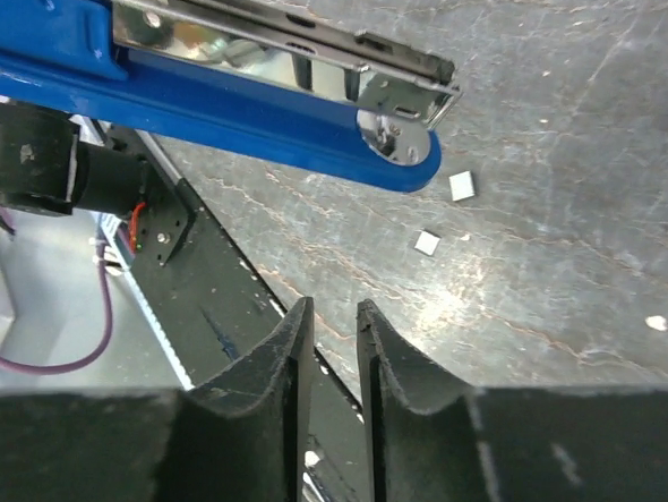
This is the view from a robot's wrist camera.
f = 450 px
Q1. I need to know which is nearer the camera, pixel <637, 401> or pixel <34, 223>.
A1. pixel <637, 401>

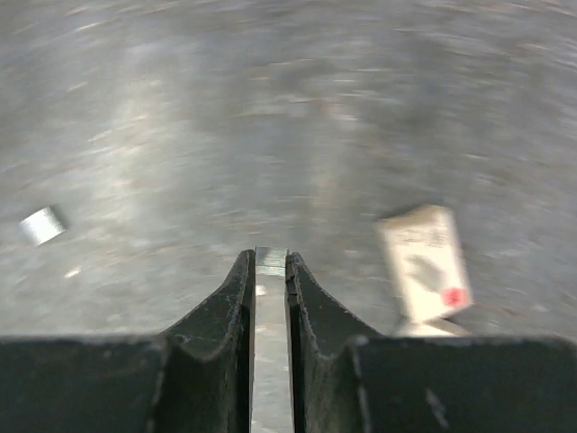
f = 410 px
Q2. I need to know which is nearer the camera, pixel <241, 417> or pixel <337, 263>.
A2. pixel <241, 417>

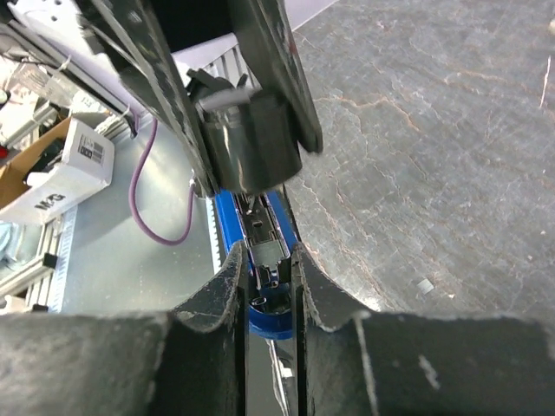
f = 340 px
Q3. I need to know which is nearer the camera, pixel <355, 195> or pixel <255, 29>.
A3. pixel <255, 29>

